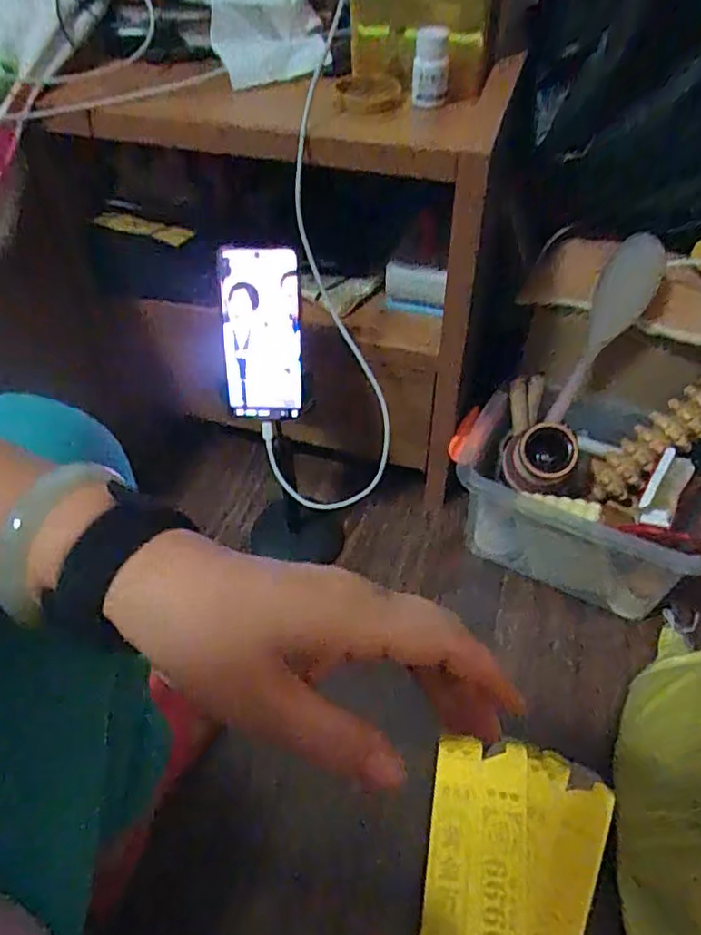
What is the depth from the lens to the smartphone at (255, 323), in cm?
58.2
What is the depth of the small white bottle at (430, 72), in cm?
52.7
